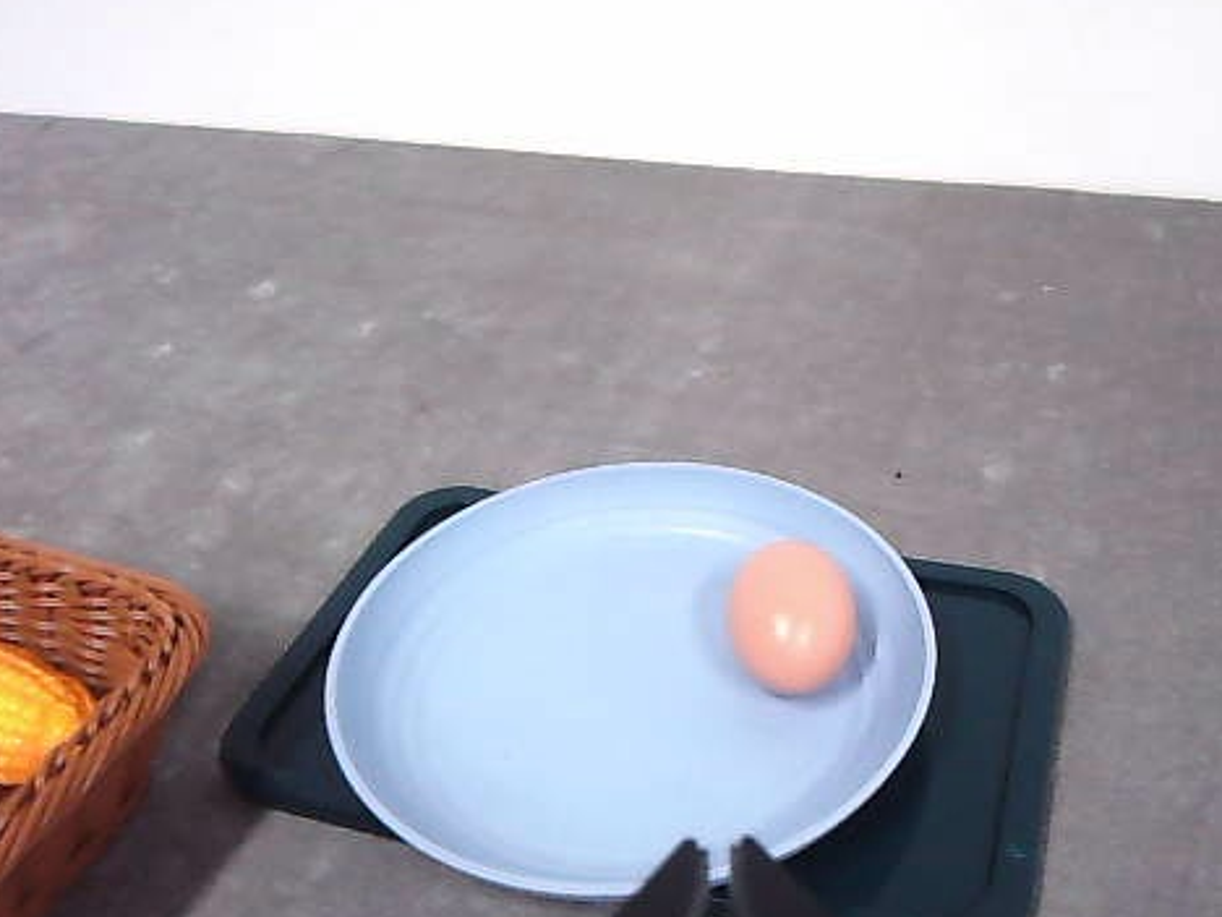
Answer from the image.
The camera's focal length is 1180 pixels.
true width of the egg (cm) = 4.3
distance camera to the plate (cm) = 40.1
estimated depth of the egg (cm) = 38.1
